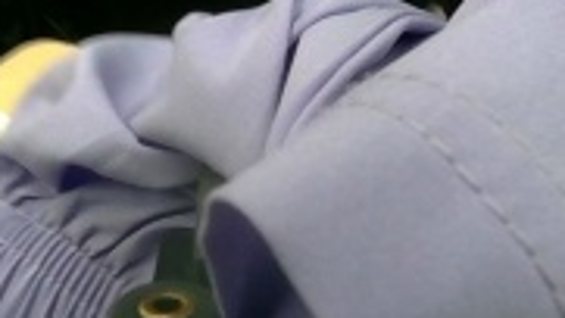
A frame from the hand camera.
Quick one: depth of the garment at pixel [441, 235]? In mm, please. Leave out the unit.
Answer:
66
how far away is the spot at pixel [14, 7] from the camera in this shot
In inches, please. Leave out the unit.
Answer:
56.8
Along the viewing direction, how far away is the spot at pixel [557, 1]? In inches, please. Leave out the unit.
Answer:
3.1
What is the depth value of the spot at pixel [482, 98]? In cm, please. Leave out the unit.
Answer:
7.3
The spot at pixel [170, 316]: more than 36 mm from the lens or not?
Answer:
Yep.
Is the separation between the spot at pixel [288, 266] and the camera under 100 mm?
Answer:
Yep.
